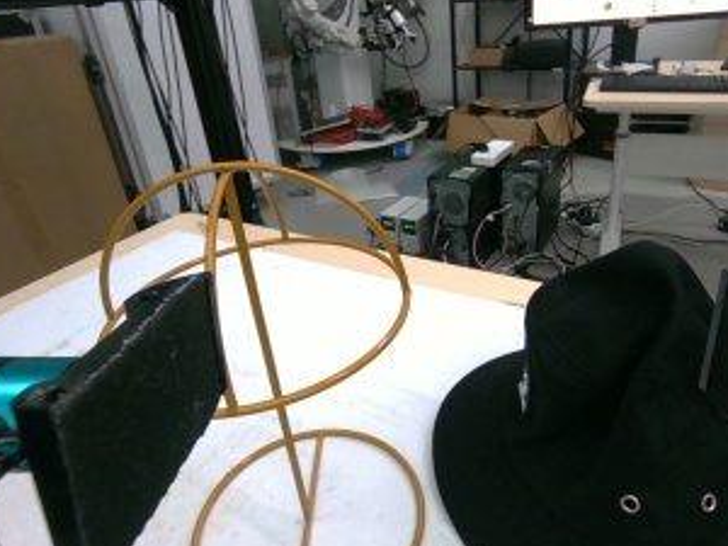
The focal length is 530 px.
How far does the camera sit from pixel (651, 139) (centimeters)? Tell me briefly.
Pixel (651, 139) lies at roughly 174.0 cm from the camera.
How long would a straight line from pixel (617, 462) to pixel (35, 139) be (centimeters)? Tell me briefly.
Straight-line distance, pixel (617, 462) to pixel (35, 139): 216.9 cm.
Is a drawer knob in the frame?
no
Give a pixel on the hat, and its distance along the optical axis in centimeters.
(622, 445), 23.8 cm
